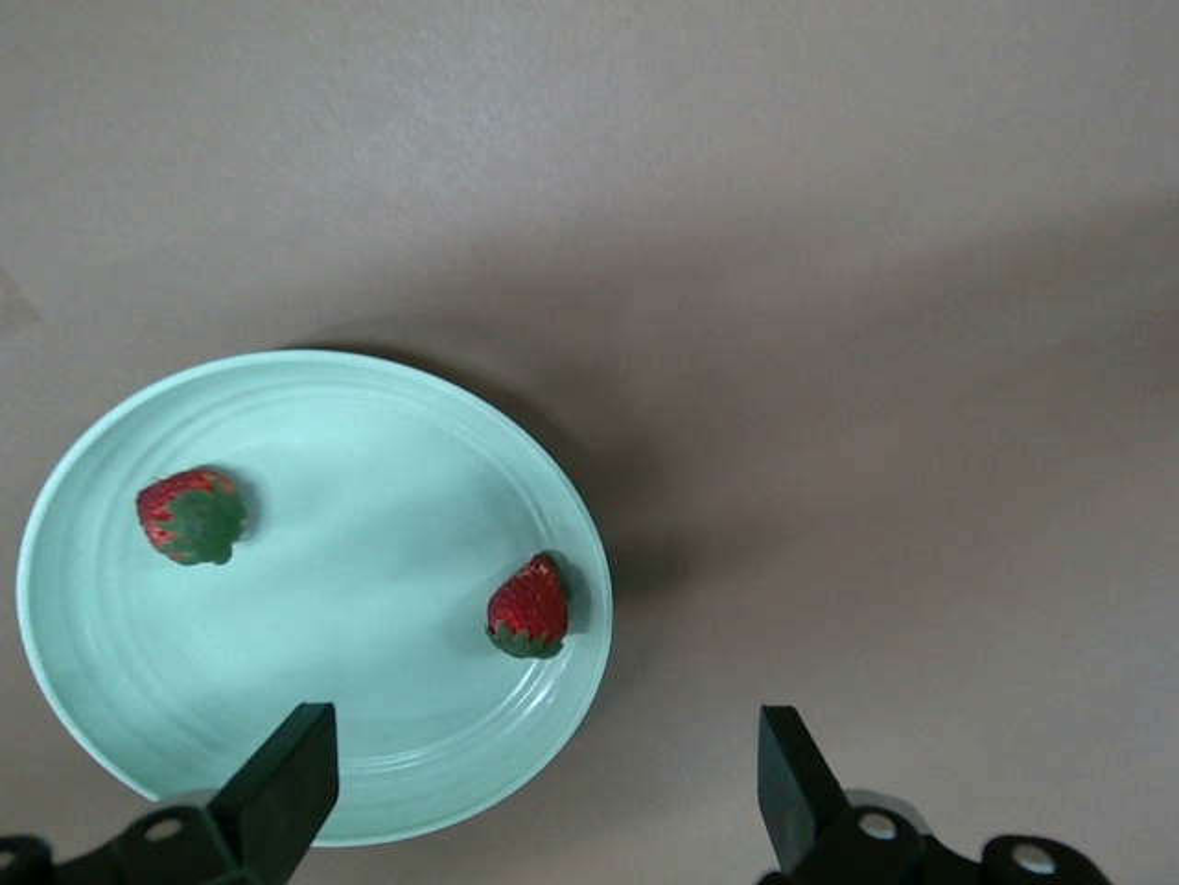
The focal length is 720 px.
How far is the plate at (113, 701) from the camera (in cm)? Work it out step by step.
Real size: about 19.5 cm
Opposite edges: (32, 514), (602, 672)
Size in the image = sqrt((602 - 32)^2 + (672 - 514)^2) = 591 px
Distance from the camera = focal length * real size / size in the image = 720 * 19.5 / 591 = 23.8 cm
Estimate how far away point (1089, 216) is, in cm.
26.1
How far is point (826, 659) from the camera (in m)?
0.310
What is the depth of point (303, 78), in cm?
21.7
